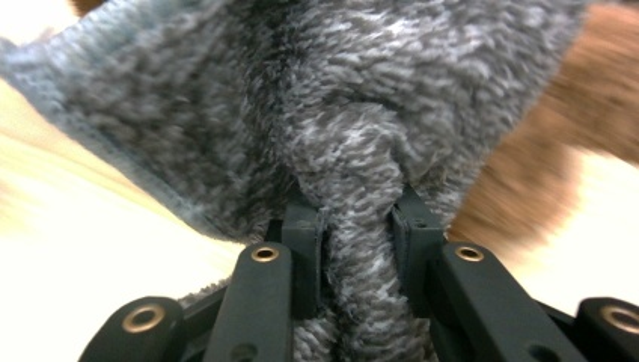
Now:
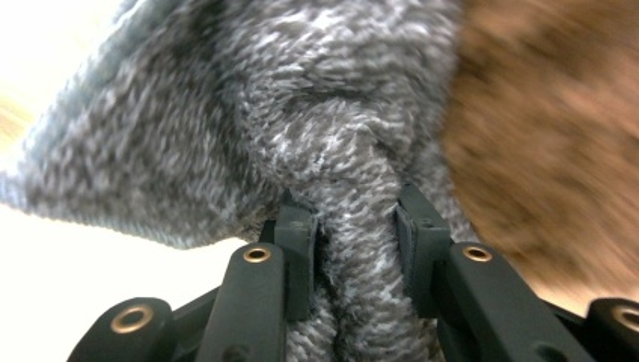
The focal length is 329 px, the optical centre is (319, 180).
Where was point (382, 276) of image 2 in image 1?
moved
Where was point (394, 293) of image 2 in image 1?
moved
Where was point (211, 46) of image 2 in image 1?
moved
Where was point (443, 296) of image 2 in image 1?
on the gripper
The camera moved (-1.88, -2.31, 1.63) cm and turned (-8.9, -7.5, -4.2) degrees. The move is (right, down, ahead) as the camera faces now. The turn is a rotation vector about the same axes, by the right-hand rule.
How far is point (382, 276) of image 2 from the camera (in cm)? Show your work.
Match in image 1: it moved, so can't triangulate
Estimated depth ≈ 7.7 cm
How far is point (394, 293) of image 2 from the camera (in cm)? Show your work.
Match in image 1: it moved, so can't triangulate
Estimated depth ≈ 7.6 cm
